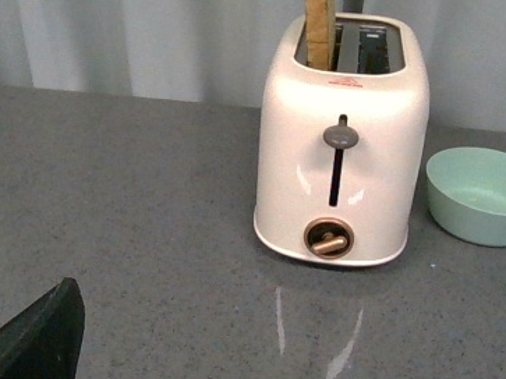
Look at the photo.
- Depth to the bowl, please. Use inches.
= 22.5
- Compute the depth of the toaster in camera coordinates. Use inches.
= 14.8
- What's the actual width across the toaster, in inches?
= 4.6
